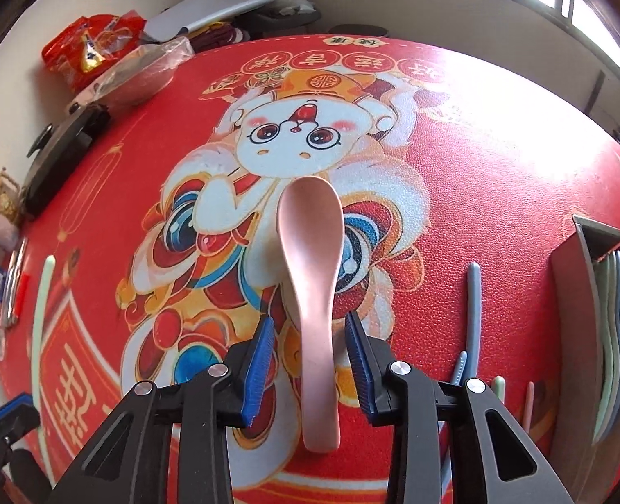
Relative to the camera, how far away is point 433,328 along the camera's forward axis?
0.118 m

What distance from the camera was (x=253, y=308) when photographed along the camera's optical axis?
0.136m

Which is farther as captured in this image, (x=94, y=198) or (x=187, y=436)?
(x=94, y=198)

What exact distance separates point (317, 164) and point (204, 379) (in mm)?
154

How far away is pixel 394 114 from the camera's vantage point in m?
0.194

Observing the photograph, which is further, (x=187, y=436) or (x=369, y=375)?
(x=369, y=375)

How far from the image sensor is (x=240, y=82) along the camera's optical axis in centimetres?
26.4

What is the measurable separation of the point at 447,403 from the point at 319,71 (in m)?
0.324

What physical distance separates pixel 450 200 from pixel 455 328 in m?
0.084

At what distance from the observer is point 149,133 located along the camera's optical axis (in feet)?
0.818

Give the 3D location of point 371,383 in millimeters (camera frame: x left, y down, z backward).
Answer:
(-19, 41, -71)

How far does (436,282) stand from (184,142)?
0.253m

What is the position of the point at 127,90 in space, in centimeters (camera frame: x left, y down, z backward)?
(28.4, -25.8, -25.7)

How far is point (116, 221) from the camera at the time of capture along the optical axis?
0.618 ft

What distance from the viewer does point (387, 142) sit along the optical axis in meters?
0.179

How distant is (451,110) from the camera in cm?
19.3

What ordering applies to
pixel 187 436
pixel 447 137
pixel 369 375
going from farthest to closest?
1. pixel 447 137
2. pixel 369 375
3. pixel 187 436

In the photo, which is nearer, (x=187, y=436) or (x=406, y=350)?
(x=187, y=436)

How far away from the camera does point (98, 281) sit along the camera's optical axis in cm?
16.2

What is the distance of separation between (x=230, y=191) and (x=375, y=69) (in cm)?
23.3

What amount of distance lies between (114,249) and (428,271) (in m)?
0.242

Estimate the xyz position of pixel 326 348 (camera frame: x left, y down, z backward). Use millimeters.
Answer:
(-7, 42, -105)

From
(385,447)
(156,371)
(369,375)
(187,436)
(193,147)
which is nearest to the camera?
(187,436)
